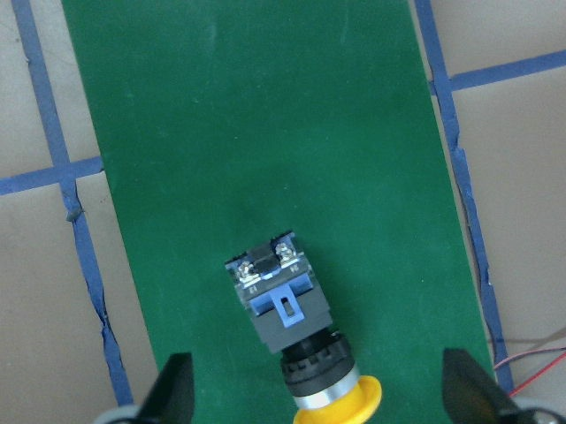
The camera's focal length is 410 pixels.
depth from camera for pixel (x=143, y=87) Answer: ~6.9 inches
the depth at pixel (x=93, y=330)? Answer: ~9.7 inches
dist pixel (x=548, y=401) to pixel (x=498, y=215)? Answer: ~5.0 inches
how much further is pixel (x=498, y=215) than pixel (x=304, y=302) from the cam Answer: ~3.8 inches
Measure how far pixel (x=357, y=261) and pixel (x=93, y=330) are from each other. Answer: ~6.7 inches
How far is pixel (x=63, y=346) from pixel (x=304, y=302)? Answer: ~6.9 inches
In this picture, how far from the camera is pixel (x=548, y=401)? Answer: ~10.3 inches
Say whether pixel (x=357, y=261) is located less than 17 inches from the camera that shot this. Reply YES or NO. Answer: YES
